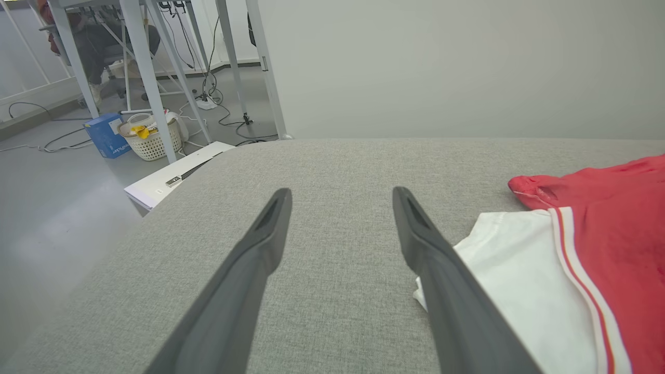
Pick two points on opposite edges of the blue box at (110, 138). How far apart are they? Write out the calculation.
Actual size ≈ 18.6 cm
Edge pixels: (100, 116), (119, 155)
Size in the image = √((119 - 100)² + (155 - 116)²) = 43 px
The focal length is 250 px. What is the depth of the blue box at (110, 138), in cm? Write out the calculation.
Distance from the camera = focal length × actual size / size in the image = 250 × 18.6 / 43 = 108.1 cm
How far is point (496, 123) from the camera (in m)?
0.539
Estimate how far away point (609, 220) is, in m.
0.183
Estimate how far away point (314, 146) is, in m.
0.384
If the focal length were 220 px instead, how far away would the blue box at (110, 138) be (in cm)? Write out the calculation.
Distance from the camera = focal length × actual size / size in the image = 220 × 18.6 / 43 = 95.2 cm
